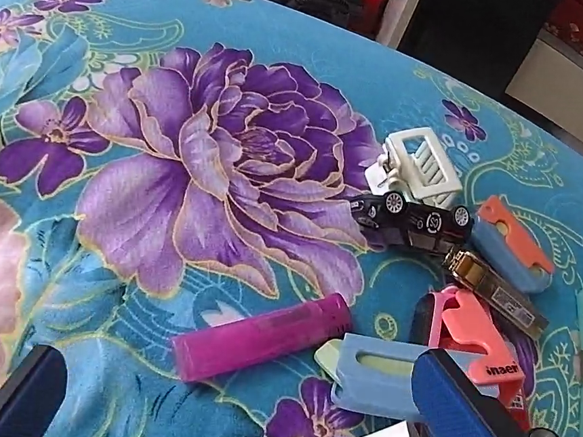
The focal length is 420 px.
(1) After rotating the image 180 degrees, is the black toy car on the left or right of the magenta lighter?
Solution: Left.
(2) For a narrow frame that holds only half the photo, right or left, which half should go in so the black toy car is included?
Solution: Right.
